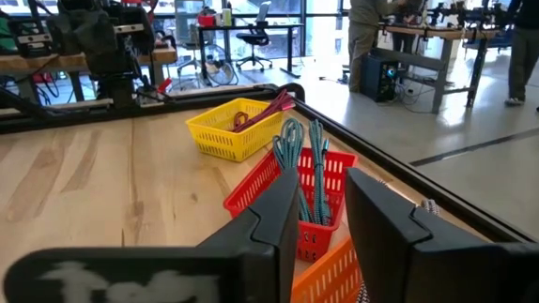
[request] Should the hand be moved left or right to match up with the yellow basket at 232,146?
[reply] left
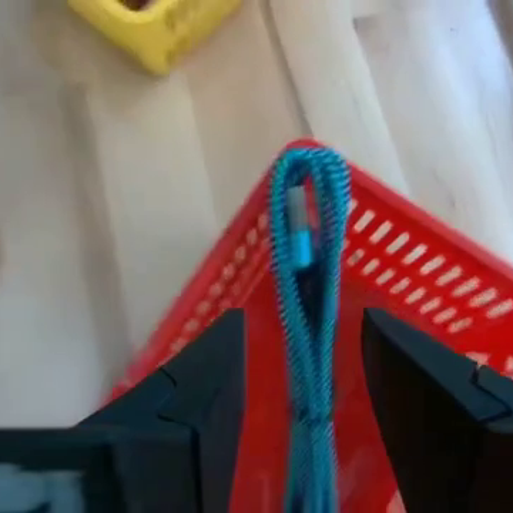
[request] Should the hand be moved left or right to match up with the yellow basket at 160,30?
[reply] left
